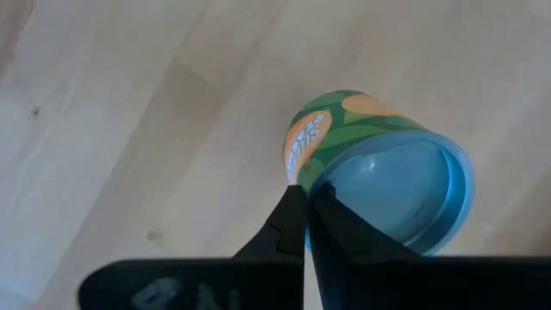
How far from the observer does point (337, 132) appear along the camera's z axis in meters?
0.11

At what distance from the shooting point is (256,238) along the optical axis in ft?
0.21

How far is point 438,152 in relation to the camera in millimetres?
114

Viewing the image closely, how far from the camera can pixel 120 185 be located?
0.21m

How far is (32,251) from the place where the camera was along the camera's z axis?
22.0cm

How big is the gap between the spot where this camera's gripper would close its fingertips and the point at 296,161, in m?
0.02

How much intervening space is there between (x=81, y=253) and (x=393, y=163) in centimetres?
24.2

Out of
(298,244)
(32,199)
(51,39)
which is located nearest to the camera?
(298,244)

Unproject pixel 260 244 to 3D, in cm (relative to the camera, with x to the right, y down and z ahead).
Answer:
(-0.3, 2.1, 6.3)

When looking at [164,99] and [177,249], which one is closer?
[164,99]

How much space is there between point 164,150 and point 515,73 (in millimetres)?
262

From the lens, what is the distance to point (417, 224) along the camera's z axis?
0.12m

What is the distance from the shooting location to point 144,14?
0.19m

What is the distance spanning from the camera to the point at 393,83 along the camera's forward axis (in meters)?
0.20

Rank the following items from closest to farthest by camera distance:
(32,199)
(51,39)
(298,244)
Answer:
(298,244), (51,39), (32,199)

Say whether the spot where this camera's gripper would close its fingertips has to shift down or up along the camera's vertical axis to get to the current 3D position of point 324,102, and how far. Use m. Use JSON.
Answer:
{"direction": "up", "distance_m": 0.043}

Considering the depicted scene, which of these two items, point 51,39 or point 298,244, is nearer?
point 298,244

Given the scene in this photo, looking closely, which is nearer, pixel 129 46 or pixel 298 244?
pixel 298 244

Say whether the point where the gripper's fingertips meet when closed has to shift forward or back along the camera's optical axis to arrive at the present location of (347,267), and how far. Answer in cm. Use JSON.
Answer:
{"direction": "back", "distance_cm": 4.9}

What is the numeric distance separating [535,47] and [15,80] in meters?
0.37

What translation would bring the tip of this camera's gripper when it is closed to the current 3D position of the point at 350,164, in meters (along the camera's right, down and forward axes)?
(0.021, -0.013, 0.007)

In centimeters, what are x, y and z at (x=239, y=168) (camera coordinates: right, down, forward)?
(-2.6, 1.2, 21.0)

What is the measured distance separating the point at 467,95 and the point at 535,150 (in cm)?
7.2

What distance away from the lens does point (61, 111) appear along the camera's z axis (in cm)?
20.0

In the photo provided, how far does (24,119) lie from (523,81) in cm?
36.6

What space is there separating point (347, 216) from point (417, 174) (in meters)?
0.06

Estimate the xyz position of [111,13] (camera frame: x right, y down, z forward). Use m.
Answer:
(-0.112, -0.095, 0.189)
